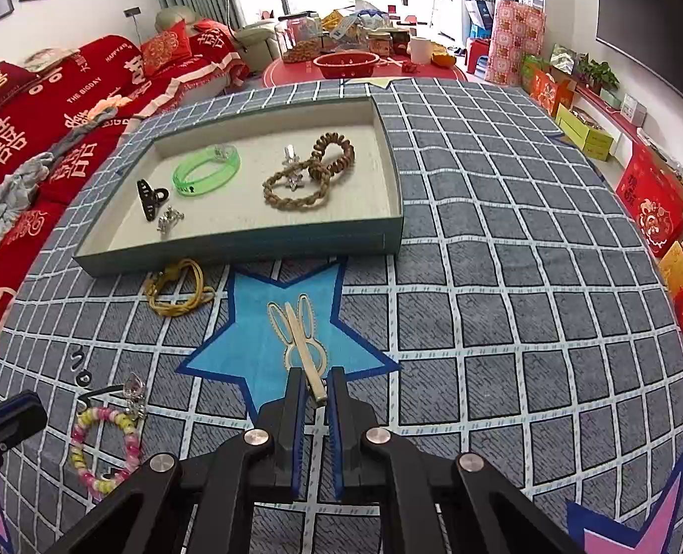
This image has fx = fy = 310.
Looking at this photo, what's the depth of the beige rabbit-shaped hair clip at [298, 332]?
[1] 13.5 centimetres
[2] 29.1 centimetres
1
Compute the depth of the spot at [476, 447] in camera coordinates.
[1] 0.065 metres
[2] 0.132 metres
2
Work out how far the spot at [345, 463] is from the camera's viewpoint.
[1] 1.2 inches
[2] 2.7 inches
2
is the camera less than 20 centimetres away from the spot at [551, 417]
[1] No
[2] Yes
2
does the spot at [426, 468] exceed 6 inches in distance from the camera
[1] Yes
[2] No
2
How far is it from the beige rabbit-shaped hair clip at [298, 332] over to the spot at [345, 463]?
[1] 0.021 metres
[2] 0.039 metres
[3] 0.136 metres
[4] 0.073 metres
4
